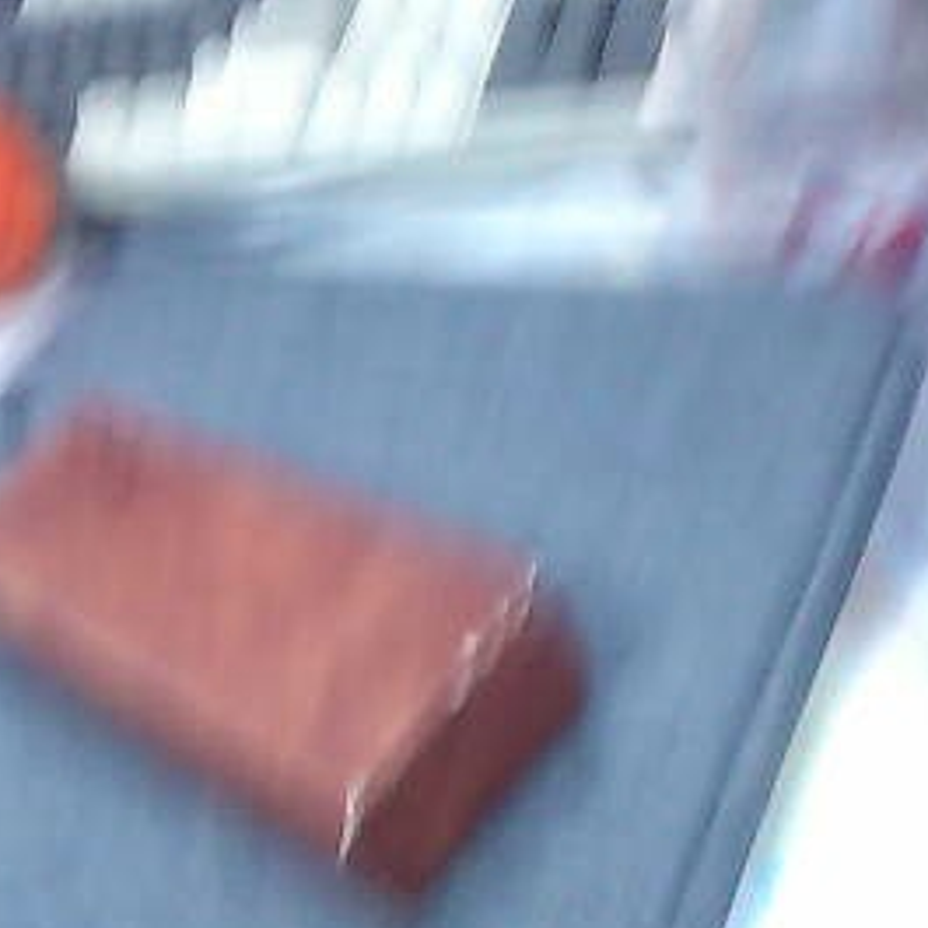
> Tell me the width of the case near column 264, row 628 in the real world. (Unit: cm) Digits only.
6.7
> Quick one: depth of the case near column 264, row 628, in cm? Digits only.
32.5
